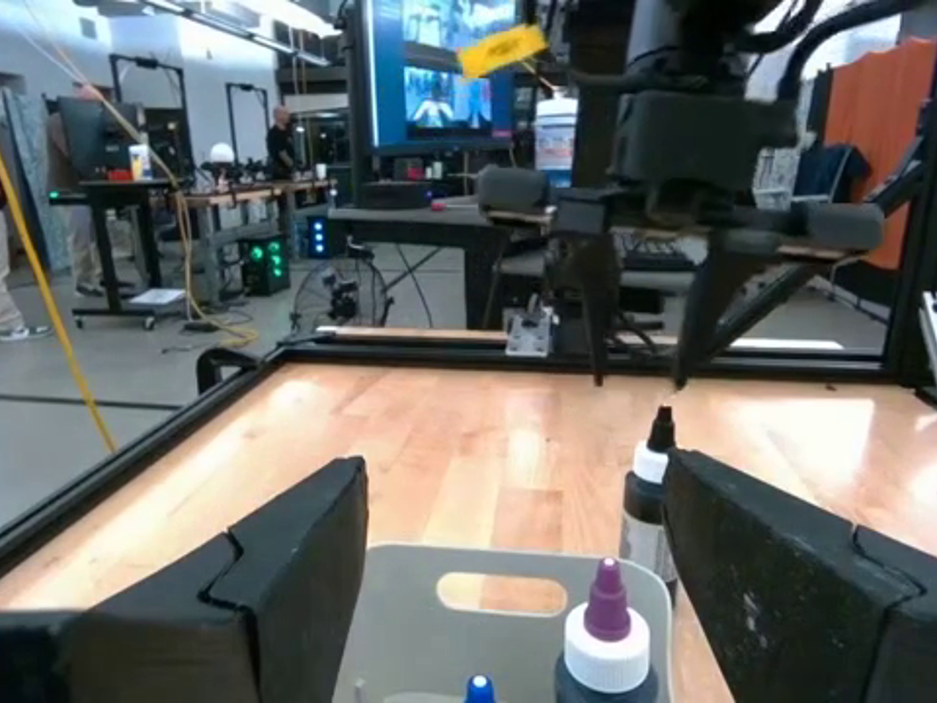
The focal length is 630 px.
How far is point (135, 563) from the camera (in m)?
0.402
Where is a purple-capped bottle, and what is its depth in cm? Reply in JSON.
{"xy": [608, 625], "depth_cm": 20.2}
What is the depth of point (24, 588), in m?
0.380
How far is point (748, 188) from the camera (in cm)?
25.1
